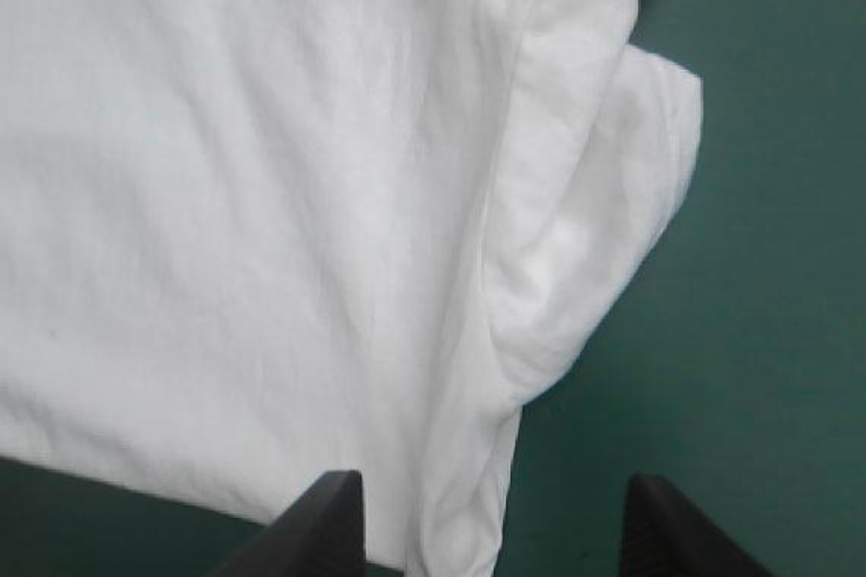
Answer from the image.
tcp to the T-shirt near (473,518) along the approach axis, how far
11.7 cm
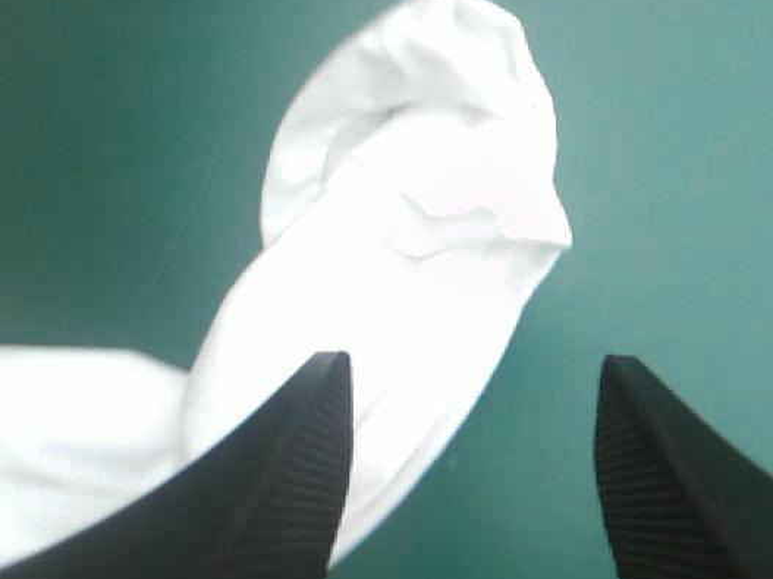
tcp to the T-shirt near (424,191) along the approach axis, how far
10.2 cm
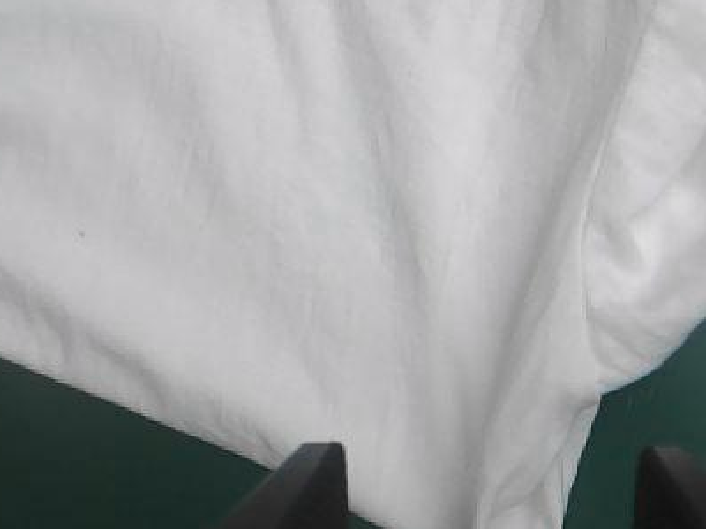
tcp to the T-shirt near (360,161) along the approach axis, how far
18.0 cm
